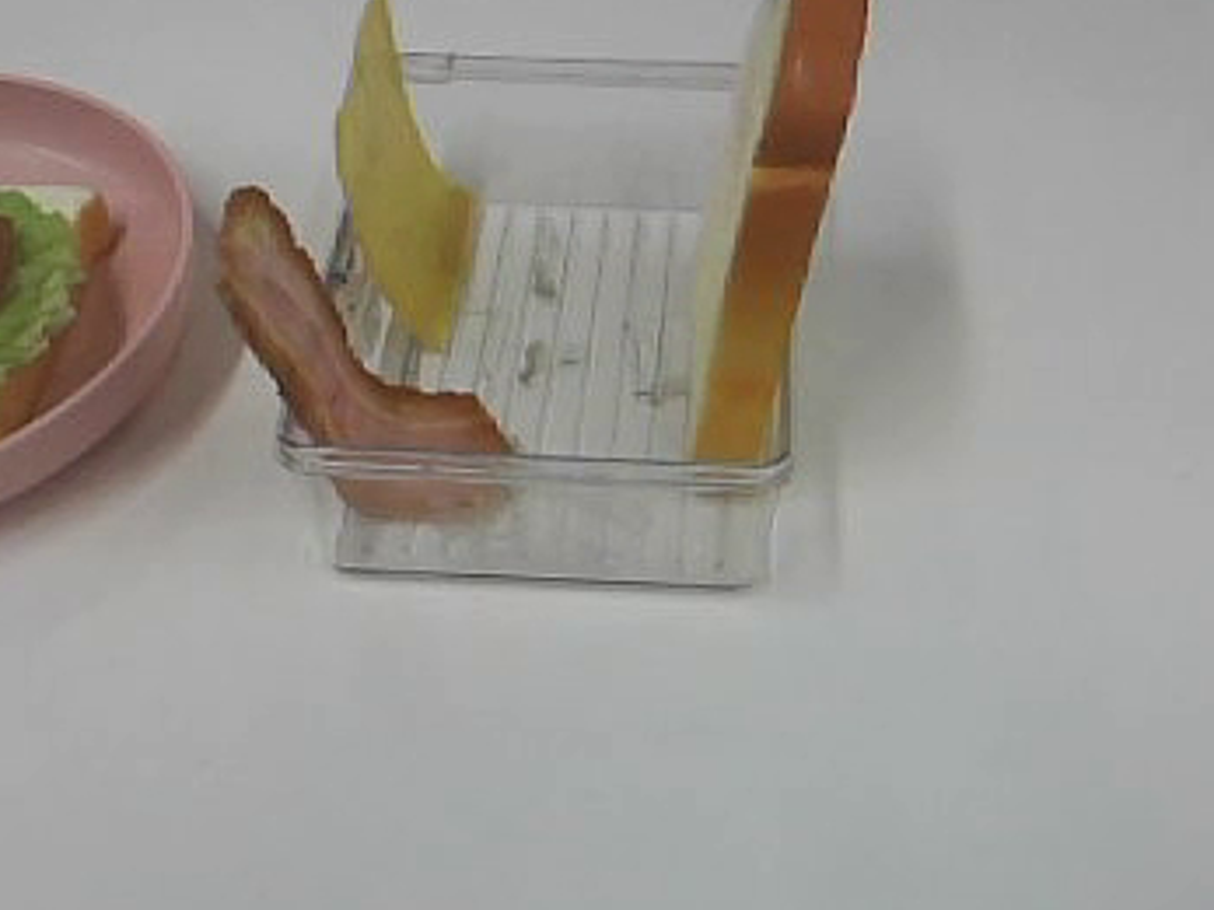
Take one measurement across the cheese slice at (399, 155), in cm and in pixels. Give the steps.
Real size ≈ 9.4 cm
Opposite edges: (360, 22), (453, 338)
Size in the image = √((453 − 360)² + (338 − 22)²) = 329 px
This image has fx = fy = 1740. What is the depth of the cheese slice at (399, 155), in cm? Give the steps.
Depth = focal length × real size ÷ size in the image = 1740 × 9.4 ÷ 329 = 49.7 cm
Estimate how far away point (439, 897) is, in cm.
41.2
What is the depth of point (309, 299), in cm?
45.7
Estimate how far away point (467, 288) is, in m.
0.56
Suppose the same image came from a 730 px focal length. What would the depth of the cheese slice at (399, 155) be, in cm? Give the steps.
Depth = focal length × real size ÷ size in the image = 730 × 9.4 ÷ 329 = 20.9 cm
